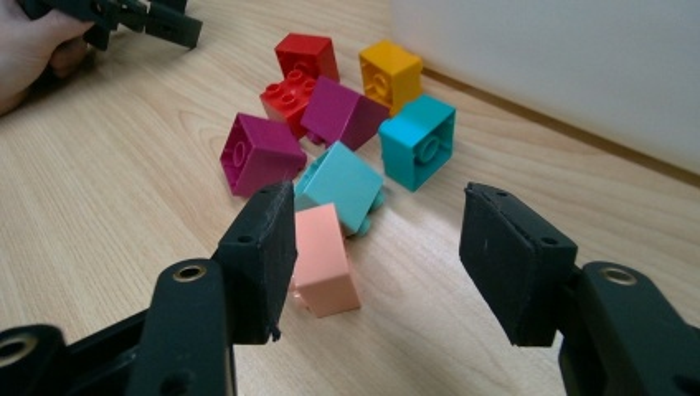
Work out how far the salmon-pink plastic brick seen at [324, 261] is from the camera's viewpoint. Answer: ~12.5 centimeters.
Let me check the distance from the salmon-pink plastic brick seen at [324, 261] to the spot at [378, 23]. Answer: ~22.2 centimeters.
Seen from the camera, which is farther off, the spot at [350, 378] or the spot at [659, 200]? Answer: The spot at [659, 200].
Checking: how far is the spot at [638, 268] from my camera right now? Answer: ~13.6 centimeters.
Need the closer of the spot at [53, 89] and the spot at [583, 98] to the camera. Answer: The spot at [583, 98].
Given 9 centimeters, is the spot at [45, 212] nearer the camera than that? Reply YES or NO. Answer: NO.
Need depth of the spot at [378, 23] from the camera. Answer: ~27.8 centimeters.
